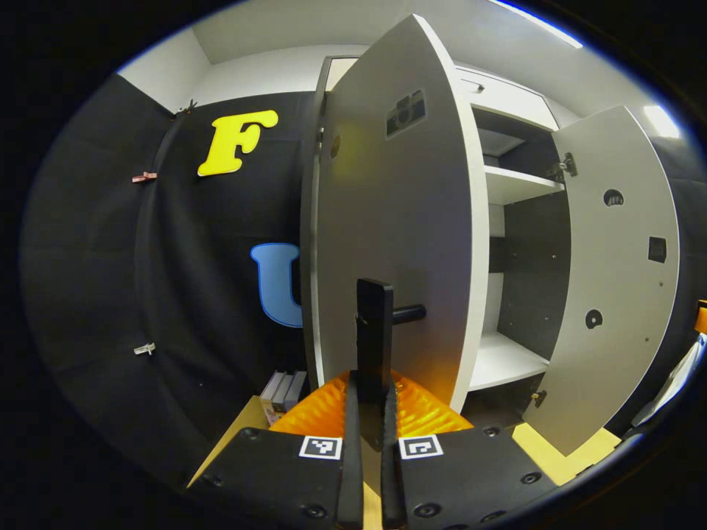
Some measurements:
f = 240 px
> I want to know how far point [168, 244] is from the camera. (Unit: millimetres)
481
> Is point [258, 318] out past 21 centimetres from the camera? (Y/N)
Y
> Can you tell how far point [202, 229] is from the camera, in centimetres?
49.0
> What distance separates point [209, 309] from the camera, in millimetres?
506
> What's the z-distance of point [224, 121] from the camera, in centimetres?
46.2
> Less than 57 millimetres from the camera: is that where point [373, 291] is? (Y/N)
N
